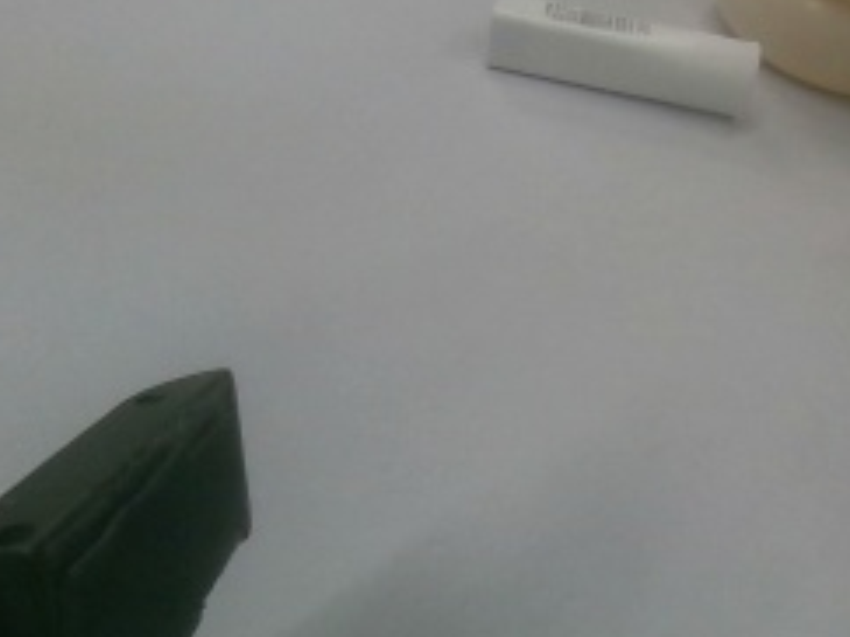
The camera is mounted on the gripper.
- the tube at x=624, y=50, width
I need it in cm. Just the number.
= 2.3
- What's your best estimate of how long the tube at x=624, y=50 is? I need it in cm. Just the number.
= 8.8
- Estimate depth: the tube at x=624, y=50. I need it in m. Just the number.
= 0.246
